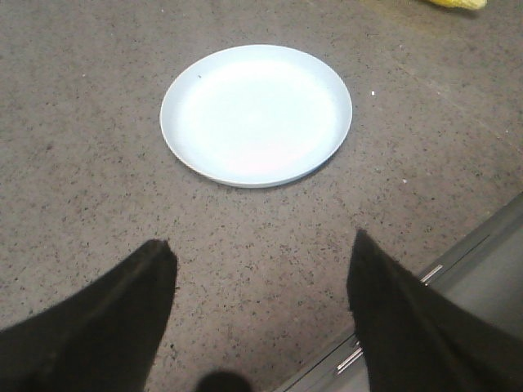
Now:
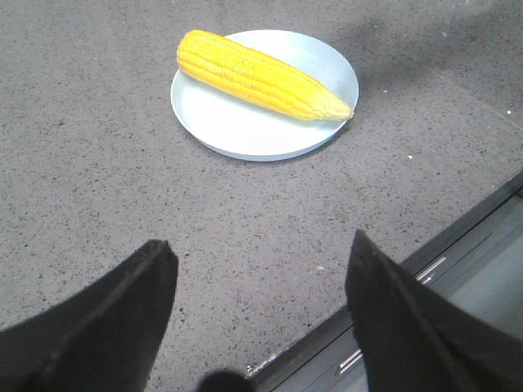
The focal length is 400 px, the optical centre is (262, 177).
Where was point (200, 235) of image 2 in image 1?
[191, 267]
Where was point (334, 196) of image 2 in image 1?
[327, 223]
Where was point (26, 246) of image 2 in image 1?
[16, 279]
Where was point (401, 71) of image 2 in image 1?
[396, 86]
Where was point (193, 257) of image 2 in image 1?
[183, 290]
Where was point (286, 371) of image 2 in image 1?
out of view
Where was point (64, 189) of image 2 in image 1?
[54, 219]
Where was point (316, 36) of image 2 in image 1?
[310, 48]
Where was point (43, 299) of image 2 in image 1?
hidden
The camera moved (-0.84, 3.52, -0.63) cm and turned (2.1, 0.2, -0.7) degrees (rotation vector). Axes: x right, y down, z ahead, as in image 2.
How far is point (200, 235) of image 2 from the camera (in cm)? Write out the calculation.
In image 1: (191, 267)
Lens distortion: small
With the camera's turn undone = (191, 267) rotated by (-2.1, -0.2, 0.7) degrees = (188, 282)
Shift in y = 282 - 235 = 47 px
Pixels from centre = 282 - 177 = 105 px
Depth = (focal length × move down - pixels from centre × move ahead) / shift = (400 × 3.52 - 105 × (-0.63)) / 47 = (1408 - (-66.15)) / 47 = 1474.15 / 47 = 31.4 cm
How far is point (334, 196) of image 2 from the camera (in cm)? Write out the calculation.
In image 1: (327, 223)
Lens distortion: small
With the camera's turn undone = (327, 223) rotated by (-2.1, -0.2, 0.7) degrees = (325, 239)
Shift in y = 239 - 196 = 43 px
Pixels from centre = 239 - 177 = 62 px
Depth = (focal length × move down - pixels from centre × move ahead) / shift = (400 × 3.52 - 62 × (-0.63)) / 43 = (1408 - (-39.06)) / 43 = 1447.06 / 43 = 33.7 cm
